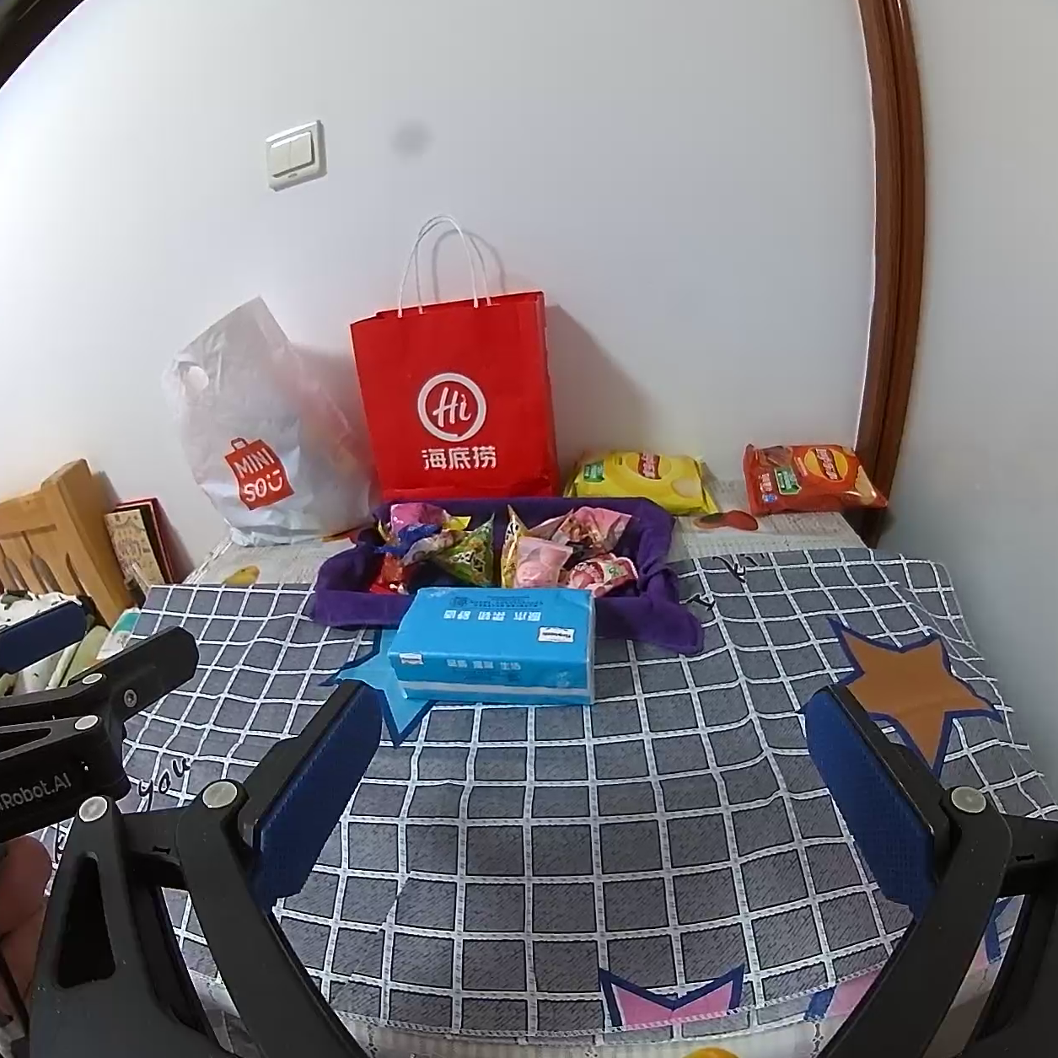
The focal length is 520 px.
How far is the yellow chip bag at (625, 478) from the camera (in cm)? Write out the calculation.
Real span ≈ 16.6 cm
Endpoints: (575, 473), (705, 488)
Span in the image = sqrt((705 - 575)^2 + (488 - 473)^2) = 131 px
Depth = focal length * real span / span in the image = 520 * 16.6 / 131 = 65.9 cm
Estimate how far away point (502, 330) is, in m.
0.525
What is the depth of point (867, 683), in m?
0.382
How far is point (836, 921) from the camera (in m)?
0.217
